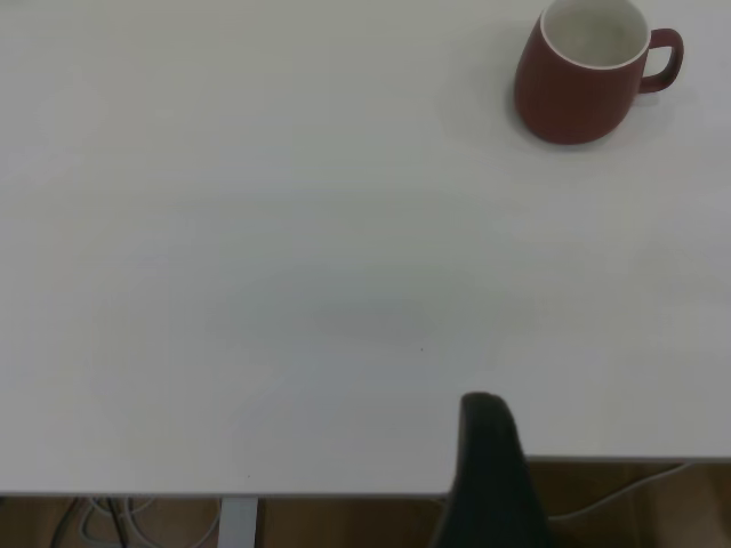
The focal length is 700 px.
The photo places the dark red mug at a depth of 0.493 meters.
